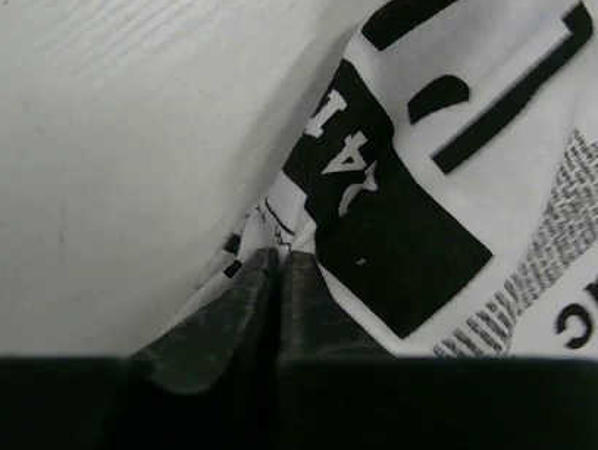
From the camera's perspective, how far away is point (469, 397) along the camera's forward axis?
0.03 metres

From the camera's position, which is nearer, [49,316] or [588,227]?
[49,316]

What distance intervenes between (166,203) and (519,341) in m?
0.12

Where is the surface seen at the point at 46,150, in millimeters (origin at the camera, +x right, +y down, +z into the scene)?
(-60, -18, 137)

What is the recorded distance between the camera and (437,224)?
0.15m

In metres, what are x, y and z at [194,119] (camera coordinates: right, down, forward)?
(-0.027, -0.027, 0.147)

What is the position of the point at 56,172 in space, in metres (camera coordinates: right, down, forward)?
(-0.058, -0.013, 0.139)

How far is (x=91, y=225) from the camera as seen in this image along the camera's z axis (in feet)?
0.47

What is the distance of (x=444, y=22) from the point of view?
5.86 inches

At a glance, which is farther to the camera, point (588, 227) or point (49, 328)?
point (588, 227)

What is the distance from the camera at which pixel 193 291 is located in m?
0.16

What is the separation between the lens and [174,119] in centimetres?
14.5

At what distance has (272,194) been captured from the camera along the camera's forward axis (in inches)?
5.94

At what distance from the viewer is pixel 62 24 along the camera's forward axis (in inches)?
5.24

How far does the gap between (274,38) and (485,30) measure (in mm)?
56

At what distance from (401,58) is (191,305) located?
0.281 ft

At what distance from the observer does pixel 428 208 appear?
15.2cm

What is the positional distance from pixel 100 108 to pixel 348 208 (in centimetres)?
6.7

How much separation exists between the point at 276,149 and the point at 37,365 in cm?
12.5

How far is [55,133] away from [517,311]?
0.456 ft
